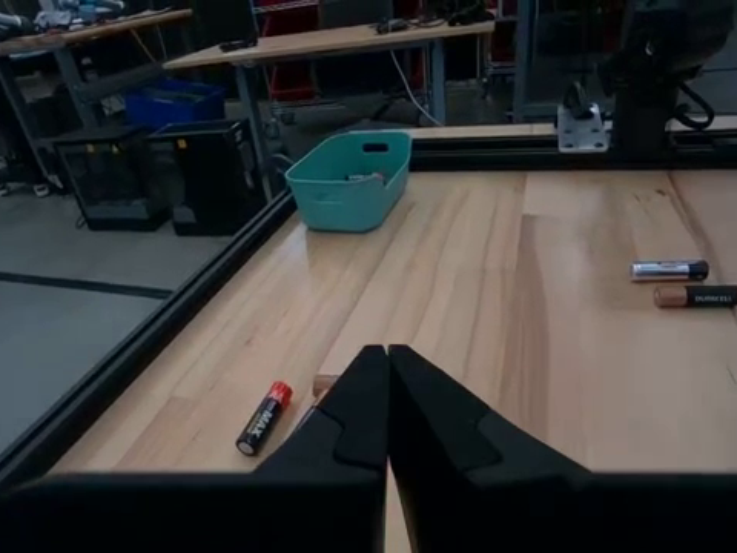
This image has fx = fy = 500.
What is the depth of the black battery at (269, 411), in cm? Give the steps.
Physical span ≈ 4.9 cm
Edge pixels: (243, 453), (286, 384)
Span in pixels = √((286 - 243)² + (453 - 384)²) = 81 px
Distance = focal length × physical span / span in pixels = 500 × 4.9 / 81 = 30.2 cm
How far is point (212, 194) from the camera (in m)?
2.489
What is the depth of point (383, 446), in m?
0.063
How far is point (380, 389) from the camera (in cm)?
8.0
